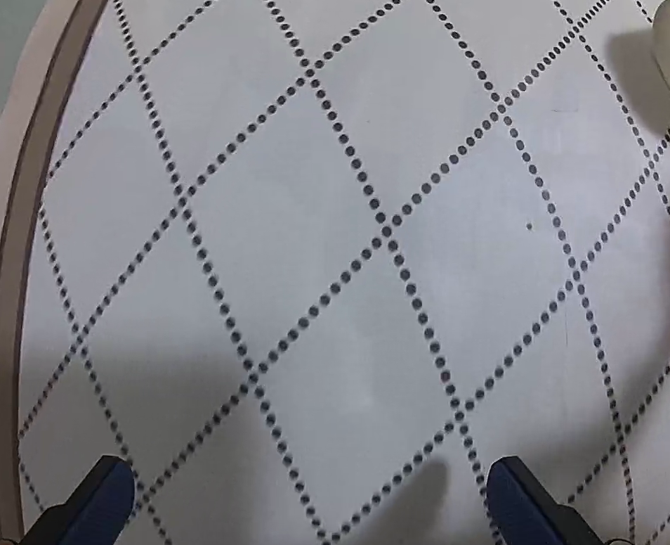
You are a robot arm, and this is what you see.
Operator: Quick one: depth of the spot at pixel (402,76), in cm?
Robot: approximately 13.9 cm
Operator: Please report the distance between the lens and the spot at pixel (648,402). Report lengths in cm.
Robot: approximately 12.6 cm
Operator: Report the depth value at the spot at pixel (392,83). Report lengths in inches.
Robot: approximately 5.5 in
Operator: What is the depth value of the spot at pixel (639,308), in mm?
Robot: approximately 130 mm
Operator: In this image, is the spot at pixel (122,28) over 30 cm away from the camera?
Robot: nope
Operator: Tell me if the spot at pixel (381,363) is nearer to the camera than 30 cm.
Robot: yep
